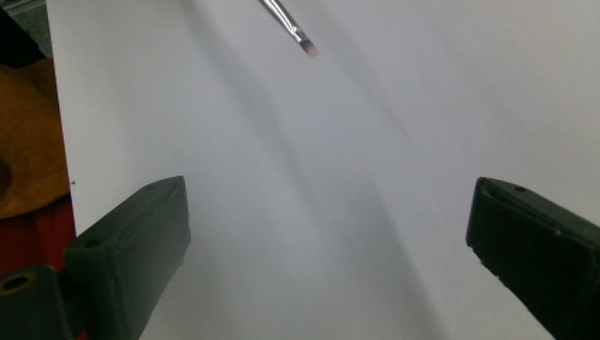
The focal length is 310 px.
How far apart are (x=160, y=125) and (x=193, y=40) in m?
0.057

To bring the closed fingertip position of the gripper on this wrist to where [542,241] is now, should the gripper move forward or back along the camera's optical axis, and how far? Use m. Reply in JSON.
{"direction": "back", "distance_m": 0.045}

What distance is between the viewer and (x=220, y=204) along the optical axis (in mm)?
160

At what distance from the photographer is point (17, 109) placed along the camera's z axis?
0.239 metres

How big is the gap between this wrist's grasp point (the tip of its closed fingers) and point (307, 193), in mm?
47

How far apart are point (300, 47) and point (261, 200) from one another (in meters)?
0.093

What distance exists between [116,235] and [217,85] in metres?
0.133

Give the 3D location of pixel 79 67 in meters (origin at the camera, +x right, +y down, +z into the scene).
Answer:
(-0.134, -0.062, 0.186)

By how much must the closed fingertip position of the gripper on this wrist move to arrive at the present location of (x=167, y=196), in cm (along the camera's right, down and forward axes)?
(-4.3, 0.0, -3.2)

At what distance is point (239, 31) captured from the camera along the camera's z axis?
0.612ft

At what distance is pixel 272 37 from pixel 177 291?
0.489 ft

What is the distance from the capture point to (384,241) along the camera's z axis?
0.493 feet

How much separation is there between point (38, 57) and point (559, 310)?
518mm

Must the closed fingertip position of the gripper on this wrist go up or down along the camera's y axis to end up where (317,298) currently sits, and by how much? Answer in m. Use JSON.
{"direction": "down", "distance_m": 0.055}

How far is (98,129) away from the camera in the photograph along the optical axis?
17.4 cm

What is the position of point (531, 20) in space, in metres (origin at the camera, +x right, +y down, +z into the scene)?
(0.133, -0.085, 0.174)

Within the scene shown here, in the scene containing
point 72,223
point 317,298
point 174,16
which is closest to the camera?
point 317,298

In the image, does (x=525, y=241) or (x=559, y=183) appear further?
(x=559, y=183)

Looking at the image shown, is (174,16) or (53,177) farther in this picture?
(53,177)

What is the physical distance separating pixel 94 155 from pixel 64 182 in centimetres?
7.8

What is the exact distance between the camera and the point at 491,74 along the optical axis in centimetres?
16.8

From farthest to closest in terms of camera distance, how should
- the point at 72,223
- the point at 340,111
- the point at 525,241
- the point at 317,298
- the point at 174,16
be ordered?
the point at 72,223, the point at 174,16, the point at 340,111, the point at 317,298, the point at 525,241

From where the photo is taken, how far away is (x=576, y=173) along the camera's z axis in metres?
0.152

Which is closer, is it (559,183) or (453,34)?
(559,183)

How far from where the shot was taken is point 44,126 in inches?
9.24

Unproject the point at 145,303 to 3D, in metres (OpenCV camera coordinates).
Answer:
(-0.034, 0.030, 0.068)

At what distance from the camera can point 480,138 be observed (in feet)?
0.523
